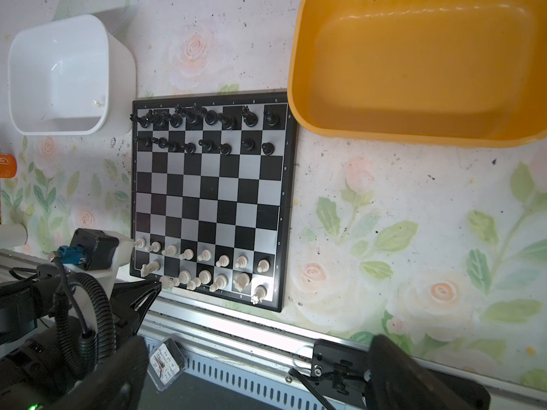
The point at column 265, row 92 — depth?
33.7 cm

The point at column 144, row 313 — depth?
28.9 cm

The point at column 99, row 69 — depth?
41.4 cm

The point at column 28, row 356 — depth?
17.8 cm

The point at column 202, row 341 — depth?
37.5 cm

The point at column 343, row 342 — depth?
32.9 cm

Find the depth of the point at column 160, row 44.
38.2 cm

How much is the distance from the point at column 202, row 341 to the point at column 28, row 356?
23.7 cm

